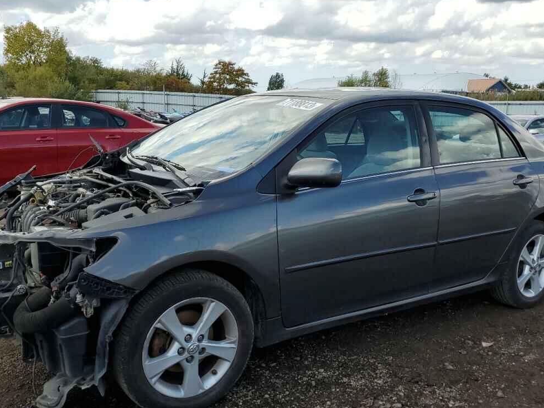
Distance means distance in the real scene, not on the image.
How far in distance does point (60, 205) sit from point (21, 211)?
0.41 metres

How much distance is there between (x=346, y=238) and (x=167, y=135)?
5.66 ft

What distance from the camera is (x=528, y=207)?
14.0 feet

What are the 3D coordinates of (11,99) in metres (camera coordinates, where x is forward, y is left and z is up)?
(8.76, 4.08, 1.63)

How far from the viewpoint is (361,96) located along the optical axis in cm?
369

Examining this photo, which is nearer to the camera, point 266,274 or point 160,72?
point 266,274

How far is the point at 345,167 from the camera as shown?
11.2 ft

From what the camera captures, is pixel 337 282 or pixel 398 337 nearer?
pixel 337 282

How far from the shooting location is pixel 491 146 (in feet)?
13.9

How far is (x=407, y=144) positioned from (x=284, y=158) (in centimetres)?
101

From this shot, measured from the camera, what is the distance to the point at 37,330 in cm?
258

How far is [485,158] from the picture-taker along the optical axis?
13.6 ft

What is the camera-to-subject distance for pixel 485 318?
430 cm

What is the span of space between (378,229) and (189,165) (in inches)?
48.5

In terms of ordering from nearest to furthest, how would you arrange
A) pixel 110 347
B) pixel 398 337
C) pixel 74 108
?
pixel 110 347 → pixel 398 337 → pixel 74 108

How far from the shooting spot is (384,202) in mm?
3444

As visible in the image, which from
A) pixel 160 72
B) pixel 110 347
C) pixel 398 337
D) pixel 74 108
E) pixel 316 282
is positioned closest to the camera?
pixel 110 347

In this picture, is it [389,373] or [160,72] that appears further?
[160,72]

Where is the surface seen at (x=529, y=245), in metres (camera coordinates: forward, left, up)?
(4.47, -2.05, -0.33)

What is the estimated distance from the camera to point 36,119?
8.48m

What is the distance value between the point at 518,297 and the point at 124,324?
3185mm

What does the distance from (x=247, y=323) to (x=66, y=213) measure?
118 cm

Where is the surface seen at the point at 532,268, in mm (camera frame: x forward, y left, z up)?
(4488, -2079, -514)
